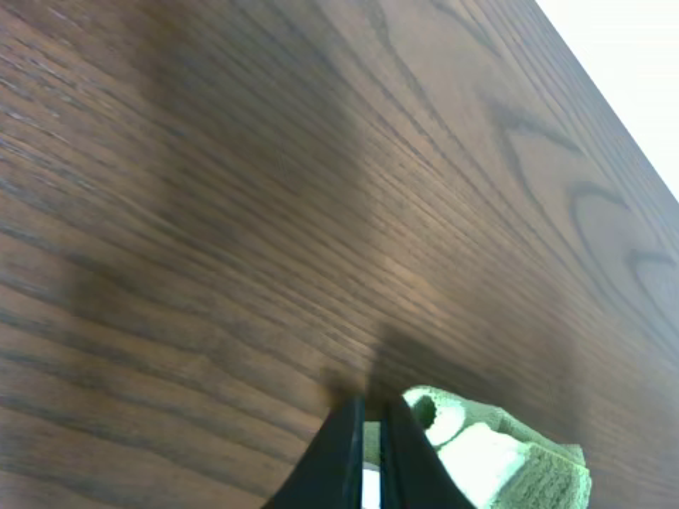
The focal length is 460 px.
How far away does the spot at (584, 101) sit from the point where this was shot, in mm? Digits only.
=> 332
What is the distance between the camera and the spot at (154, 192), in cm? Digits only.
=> 15.3
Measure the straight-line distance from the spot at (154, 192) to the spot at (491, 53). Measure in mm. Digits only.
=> 210
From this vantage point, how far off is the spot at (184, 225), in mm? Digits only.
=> 159
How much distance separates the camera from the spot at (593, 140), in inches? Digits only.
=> 13.3
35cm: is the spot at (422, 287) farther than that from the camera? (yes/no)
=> no
